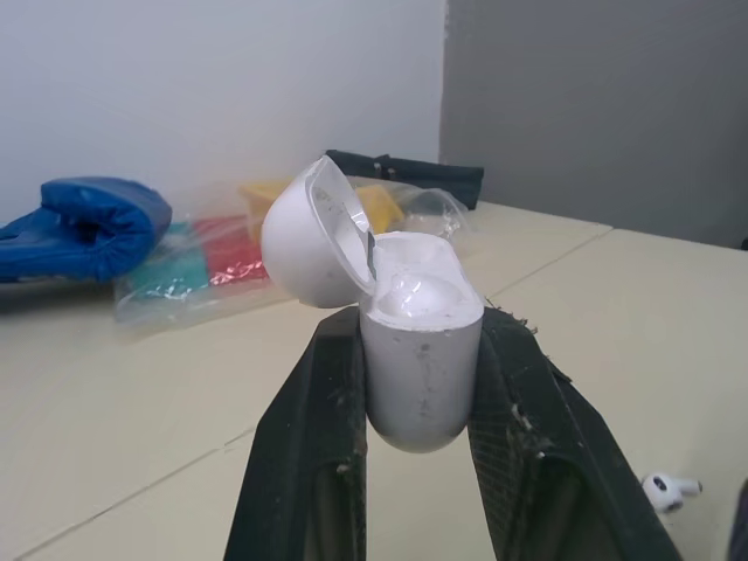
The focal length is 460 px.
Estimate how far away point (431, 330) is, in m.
0.069
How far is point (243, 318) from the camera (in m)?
0.402
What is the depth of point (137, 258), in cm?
39.3
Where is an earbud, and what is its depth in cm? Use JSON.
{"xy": [666, 491], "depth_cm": 21.2}
